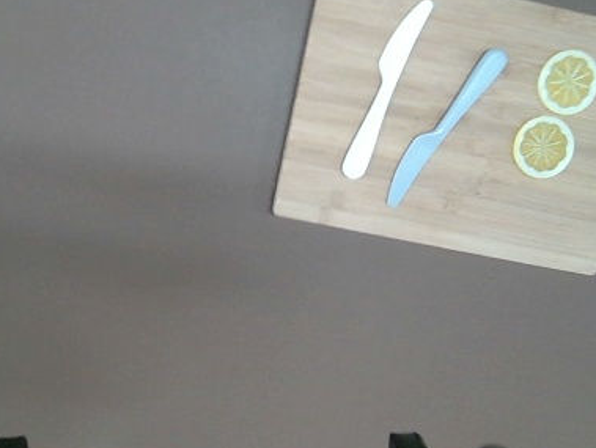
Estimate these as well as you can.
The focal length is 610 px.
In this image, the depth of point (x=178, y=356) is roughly 60.9 centimetres.
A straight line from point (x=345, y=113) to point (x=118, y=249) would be 25.3 centimetres long.
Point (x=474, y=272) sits 62.4 centimetres from the camera.
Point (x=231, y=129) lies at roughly 57.4 centimetres from the camera.
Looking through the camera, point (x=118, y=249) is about 58.3 centimetres away.
